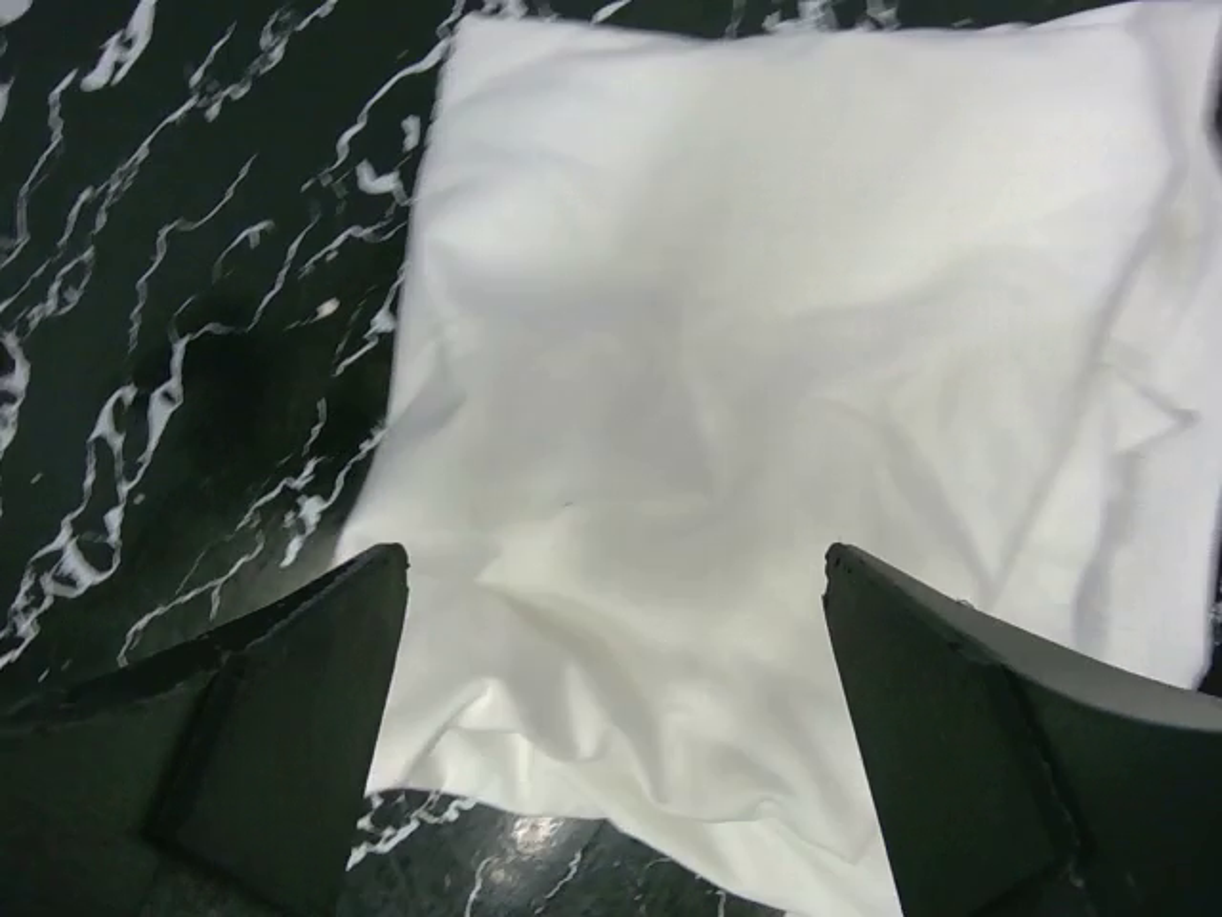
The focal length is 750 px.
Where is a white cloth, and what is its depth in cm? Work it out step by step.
Location: (757, 300)
Opposite edges: (692, 865), (869, 36)
Apparent size = √((869 − 692)² + (865 − 36)²) = 848 px
True size ≈ 28.6 cm
Depth = focal length × true size / apparent size = 750 × 28.6 / 848 = 25.3 cm
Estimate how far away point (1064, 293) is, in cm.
24.6
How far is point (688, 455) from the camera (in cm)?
25.2
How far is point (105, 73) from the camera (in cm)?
26.8
